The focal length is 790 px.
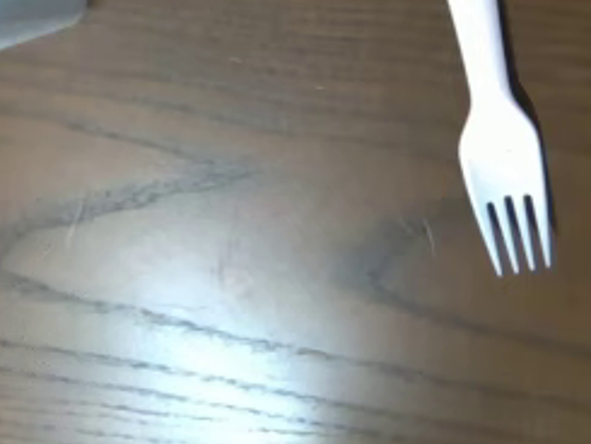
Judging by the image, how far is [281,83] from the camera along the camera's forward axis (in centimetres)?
25.9

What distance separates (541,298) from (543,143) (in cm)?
5.4

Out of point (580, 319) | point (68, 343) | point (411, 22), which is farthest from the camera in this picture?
point (68, 343)

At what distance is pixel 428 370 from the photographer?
0.928ft

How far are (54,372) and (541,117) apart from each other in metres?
0.20

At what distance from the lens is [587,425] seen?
0.28 metres

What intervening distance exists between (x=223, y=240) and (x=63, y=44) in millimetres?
86

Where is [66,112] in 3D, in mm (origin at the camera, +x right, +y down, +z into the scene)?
(-79, -38, 269)

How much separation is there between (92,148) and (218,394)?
10.2cm

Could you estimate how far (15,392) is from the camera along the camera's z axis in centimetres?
30.4

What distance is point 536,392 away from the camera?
28.1 cm

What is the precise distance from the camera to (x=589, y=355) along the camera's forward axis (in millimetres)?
275

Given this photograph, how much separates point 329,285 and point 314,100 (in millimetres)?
66

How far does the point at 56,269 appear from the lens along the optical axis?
0.941 feet

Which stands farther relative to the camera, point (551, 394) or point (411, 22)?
point (551, 394)

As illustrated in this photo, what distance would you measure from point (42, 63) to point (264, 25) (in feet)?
0.26

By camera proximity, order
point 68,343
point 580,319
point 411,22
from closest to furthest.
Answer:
point 411,22 → point 580,319 → point 68,343

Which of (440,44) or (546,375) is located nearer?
(440,44)

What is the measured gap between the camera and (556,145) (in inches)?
10.05

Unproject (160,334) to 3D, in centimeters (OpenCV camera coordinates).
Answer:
(-5.0, 4.1, 29.0)

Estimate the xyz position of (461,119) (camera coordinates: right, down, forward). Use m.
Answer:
(0.054, -0.034, 0.256)

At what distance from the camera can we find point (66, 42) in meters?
0.26
